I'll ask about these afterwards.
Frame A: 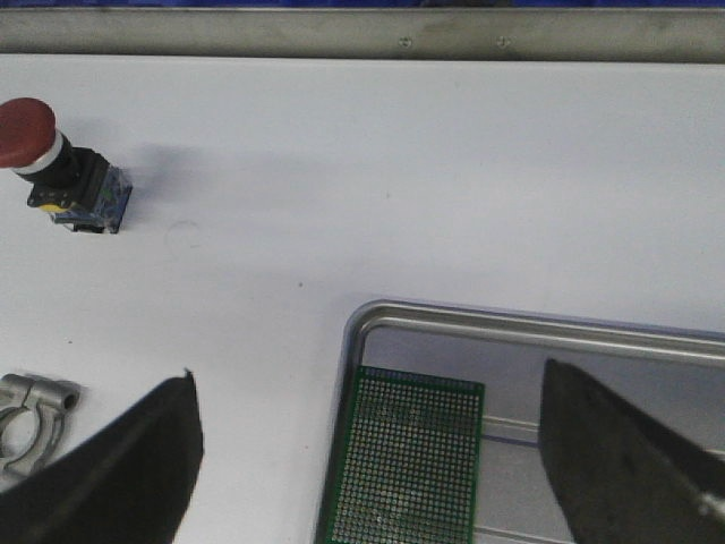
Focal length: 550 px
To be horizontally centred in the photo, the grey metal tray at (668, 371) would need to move left.
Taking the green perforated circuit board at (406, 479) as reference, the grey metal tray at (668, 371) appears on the right side in the photo.
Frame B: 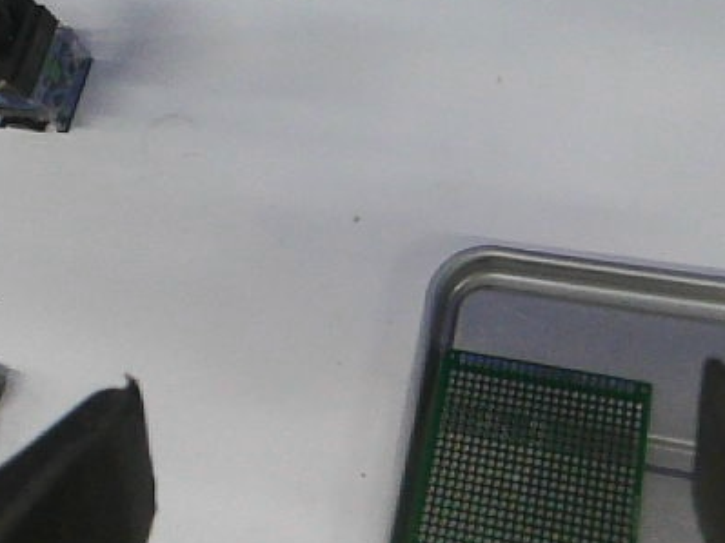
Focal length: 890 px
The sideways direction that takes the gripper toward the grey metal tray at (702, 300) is right.
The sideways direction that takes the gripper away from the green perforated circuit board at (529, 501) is left.
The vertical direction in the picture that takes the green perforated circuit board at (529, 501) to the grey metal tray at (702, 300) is up.
